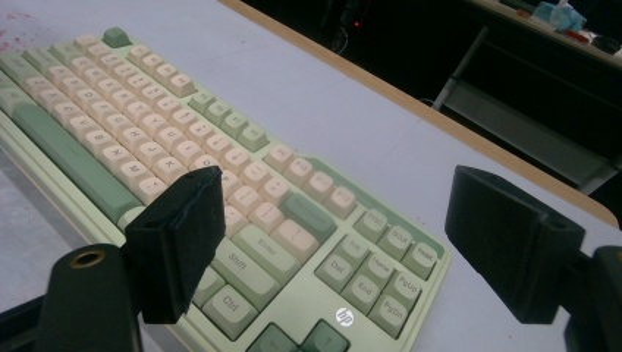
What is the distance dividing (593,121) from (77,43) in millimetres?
1722

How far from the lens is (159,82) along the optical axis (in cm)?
27.4

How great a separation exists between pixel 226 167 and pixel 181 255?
0.161m

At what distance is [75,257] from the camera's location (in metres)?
0.063

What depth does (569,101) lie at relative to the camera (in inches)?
52.17

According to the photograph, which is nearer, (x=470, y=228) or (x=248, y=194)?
(x=470, y=228)

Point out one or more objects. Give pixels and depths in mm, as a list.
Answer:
- keyboard (145, 132): 233 mm

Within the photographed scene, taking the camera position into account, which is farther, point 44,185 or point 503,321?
point 503,321

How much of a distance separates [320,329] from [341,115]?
0.870 feet

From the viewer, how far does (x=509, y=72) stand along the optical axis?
1.397m

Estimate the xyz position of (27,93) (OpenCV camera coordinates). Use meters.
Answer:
(-0.207, -0.061, 0.232)

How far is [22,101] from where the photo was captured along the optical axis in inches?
8.56

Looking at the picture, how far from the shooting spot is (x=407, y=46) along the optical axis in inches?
65.09

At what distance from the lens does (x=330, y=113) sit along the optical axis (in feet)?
1.229

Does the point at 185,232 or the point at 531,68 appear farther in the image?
the point at 531,68

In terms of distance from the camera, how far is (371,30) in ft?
5.785

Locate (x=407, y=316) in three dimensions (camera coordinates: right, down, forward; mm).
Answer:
(56, 82, 185)

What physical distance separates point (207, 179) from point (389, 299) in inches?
5.43
